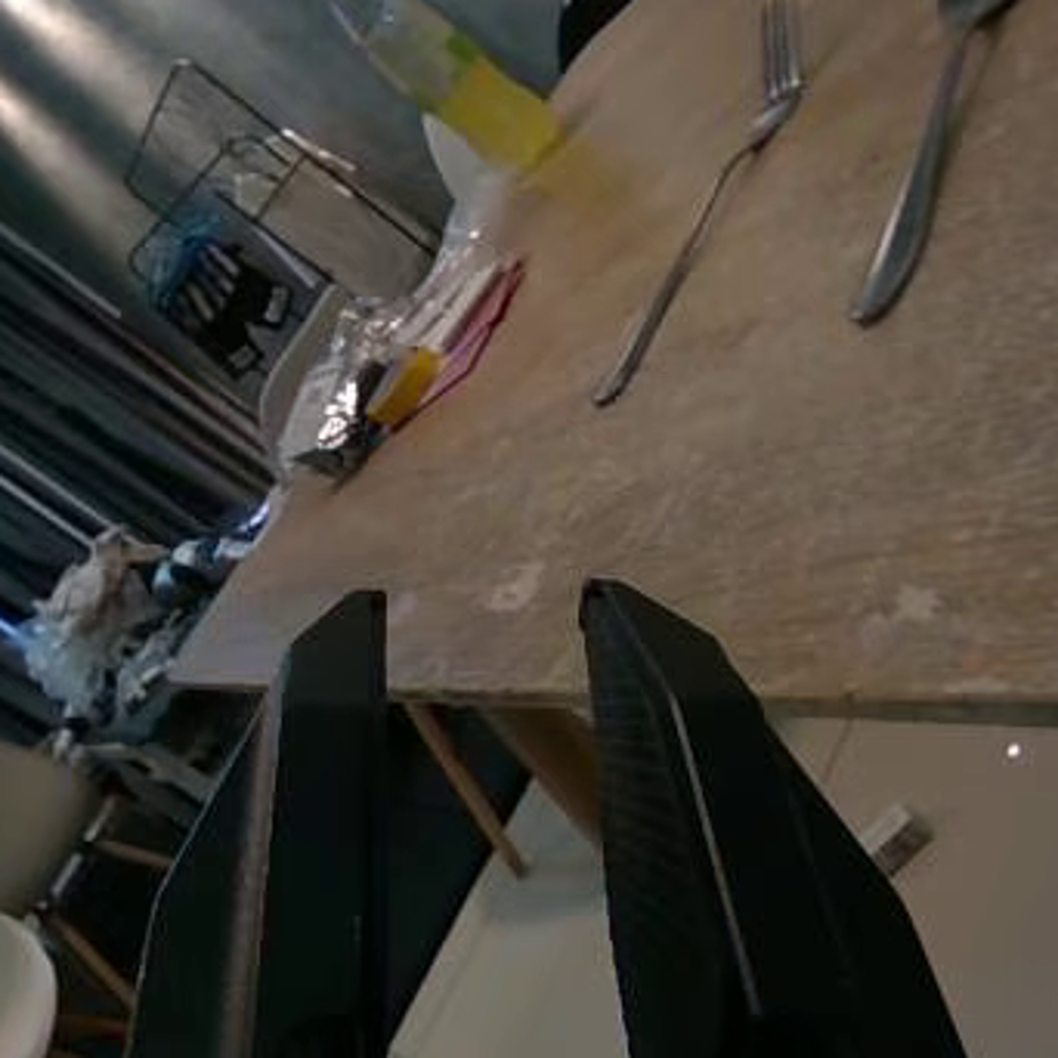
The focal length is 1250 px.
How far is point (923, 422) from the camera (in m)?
0.266
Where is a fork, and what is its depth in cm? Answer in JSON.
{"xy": [774, 109], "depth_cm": 50.7}
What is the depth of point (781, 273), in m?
0.392
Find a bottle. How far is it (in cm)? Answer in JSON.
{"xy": [419, 47], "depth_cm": 87.9}
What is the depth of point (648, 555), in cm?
34.7
